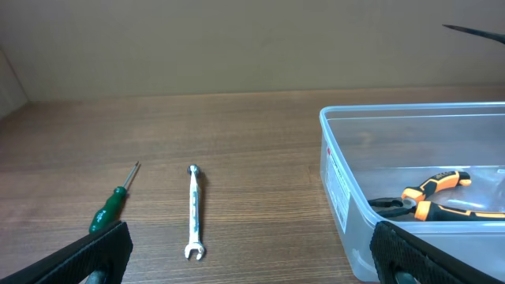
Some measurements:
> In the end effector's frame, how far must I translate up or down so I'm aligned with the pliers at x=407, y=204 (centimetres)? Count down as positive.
12.0
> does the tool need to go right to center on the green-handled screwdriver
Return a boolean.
false
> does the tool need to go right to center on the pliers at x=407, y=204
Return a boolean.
true
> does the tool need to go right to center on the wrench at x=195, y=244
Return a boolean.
false
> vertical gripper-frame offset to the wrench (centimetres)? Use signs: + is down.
14.4
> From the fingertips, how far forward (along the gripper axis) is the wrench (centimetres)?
12.4
